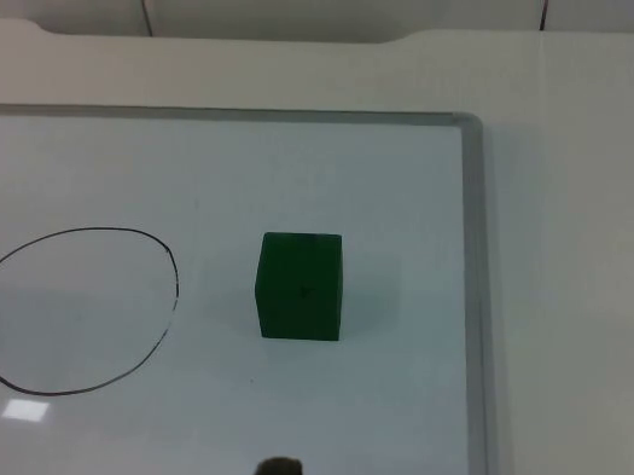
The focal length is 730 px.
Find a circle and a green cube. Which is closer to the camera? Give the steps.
Circle: pixel (71, 311), depth ~ 49.0 cm
Green cube: pixel (300, 281), depth ~ 42.7 cm
Depths: 42.7 < 49.0
Closer: green cube
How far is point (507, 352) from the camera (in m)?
0.456
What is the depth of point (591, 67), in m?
0.646
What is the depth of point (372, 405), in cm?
43.2
